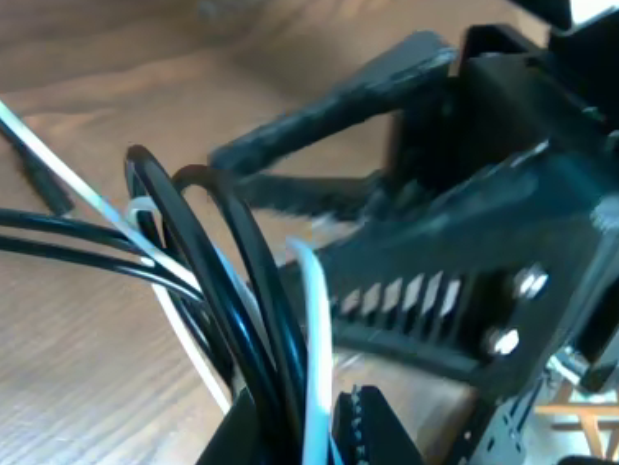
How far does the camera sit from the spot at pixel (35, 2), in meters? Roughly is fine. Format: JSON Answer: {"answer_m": 0.31}
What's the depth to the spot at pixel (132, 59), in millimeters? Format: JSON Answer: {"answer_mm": 345}
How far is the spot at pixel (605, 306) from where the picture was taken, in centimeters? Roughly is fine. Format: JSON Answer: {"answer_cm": 12}
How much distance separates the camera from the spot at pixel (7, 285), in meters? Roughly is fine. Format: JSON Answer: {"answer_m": 0.27}
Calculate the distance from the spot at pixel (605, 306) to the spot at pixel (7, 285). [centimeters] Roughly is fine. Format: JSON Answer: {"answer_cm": 27}
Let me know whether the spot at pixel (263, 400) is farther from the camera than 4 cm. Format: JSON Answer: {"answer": true}
